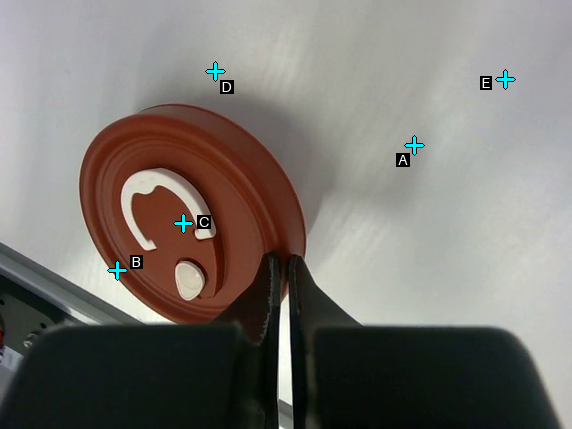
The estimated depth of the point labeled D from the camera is 17.0 cm.
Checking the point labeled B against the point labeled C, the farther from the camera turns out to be the point labeled B.
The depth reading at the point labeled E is 14.2 cm.
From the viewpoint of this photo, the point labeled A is 16.1 cm away.
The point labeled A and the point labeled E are 4.3 cm apart.
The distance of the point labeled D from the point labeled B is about 11.7 cm.
